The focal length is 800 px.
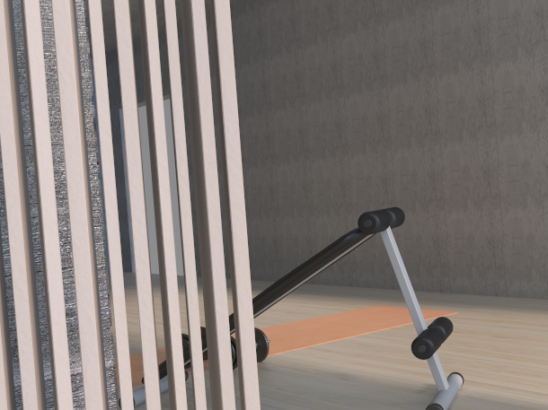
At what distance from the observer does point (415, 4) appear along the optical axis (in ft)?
19.9

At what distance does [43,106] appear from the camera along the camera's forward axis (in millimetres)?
707

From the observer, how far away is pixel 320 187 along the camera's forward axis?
23.2 ft

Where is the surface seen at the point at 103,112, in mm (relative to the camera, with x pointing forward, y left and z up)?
(744, 159, 86)

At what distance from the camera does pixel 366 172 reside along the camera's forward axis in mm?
6587

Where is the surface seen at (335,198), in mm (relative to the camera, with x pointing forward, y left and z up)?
(6913, -533, 54)

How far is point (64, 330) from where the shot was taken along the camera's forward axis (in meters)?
0.71

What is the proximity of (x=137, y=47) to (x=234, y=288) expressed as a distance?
9.00m

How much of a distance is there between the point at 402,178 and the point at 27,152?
5.25m

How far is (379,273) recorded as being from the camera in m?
6.55

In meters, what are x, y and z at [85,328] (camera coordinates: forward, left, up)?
(0.73, 0.17, -0.11)

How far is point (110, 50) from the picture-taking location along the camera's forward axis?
9.86 m

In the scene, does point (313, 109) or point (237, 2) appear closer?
point (313, 109)

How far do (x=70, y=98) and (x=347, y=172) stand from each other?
611cm

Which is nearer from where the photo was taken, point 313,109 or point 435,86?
point 435,86

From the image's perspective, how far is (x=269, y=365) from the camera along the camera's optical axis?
12.8ft

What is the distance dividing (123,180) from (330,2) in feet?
13.9

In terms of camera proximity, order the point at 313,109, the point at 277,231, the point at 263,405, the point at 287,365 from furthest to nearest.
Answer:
the point at 277,231, the point at 313,109, the point at 287,365, the point at 263,405

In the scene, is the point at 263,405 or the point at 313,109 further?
the point at 313,109

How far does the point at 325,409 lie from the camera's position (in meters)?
3.03

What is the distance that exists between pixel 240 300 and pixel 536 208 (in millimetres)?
4852

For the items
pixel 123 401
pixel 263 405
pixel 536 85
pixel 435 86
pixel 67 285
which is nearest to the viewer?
pixel 123 401

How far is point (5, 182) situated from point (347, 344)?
12.2 ft
